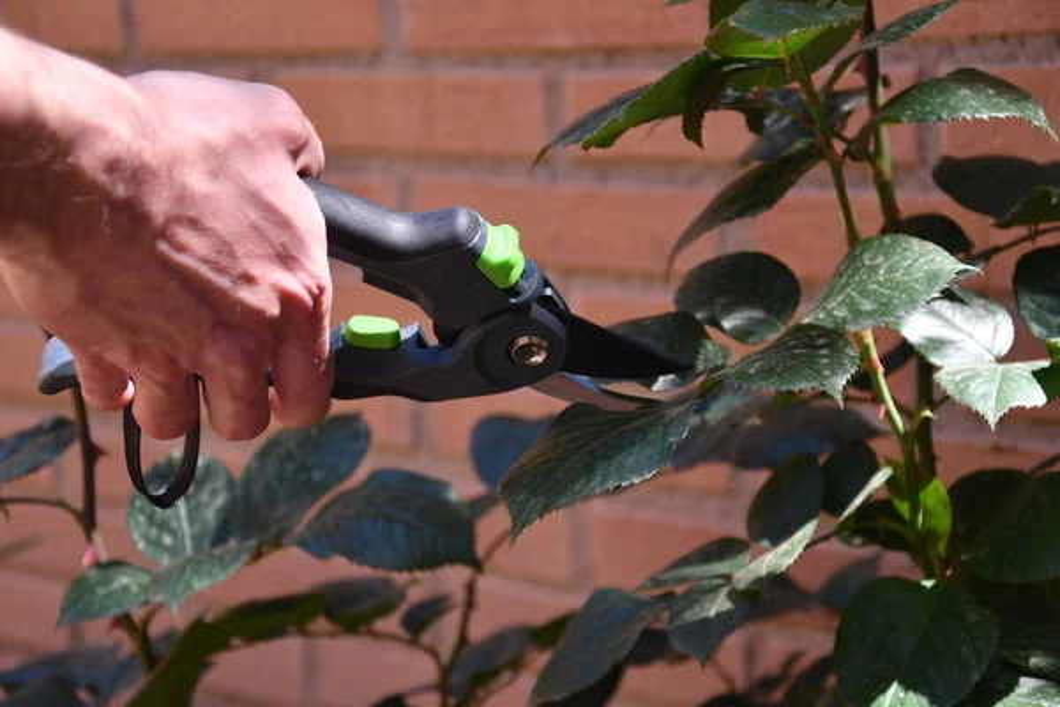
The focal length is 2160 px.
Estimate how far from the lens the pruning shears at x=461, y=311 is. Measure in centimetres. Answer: Roughly 71 cm.
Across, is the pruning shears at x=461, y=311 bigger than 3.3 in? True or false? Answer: False.
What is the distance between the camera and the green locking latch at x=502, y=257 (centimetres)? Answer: Roughly 69 cm.
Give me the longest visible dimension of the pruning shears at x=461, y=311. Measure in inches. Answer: Roughly 8 in.
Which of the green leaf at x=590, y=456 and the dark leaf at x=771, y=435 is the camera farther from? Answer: The dark leaf.
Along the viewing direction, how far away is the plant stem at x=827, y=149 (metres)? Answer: Roughly 0.71 m.
